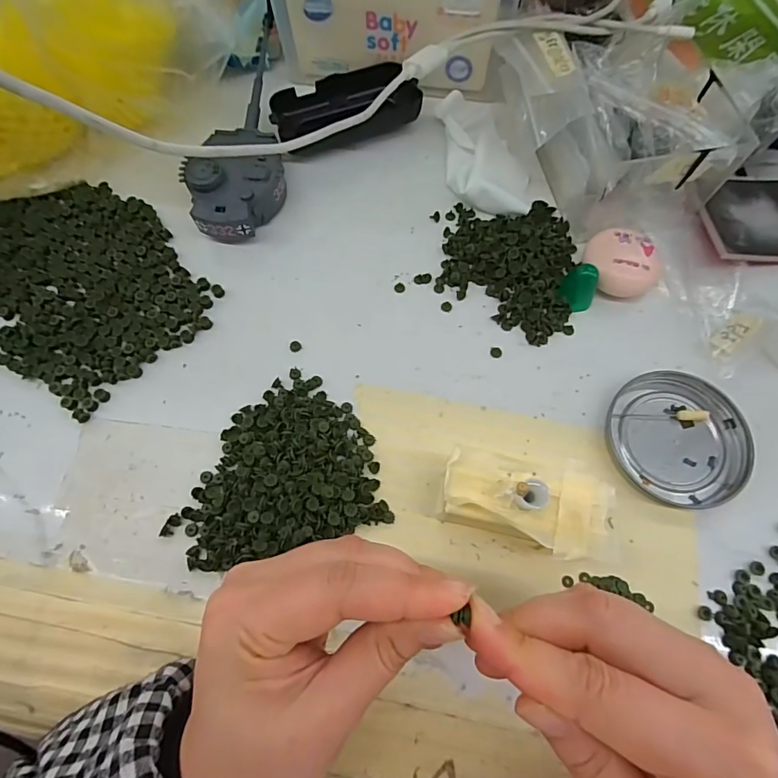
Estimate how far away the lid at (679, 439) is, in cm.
27.4
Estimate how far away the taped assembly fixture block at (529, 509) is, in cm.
24.7
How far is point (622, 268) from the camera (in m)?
0.297
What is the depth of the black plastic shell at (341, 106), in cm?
36.3
